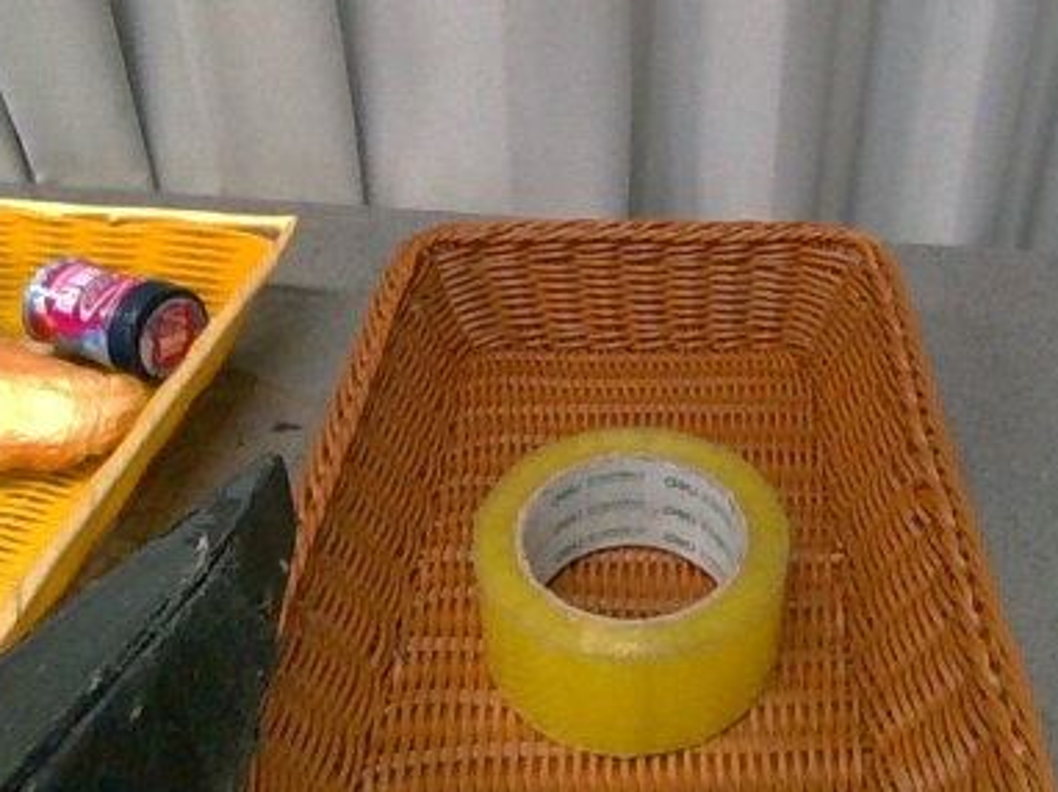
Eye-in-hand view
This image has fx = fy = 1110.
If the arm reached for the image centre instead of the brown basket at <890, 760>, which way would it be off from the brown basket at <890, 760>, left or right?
left
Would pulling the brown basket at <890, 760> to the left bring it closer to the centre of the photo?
yes
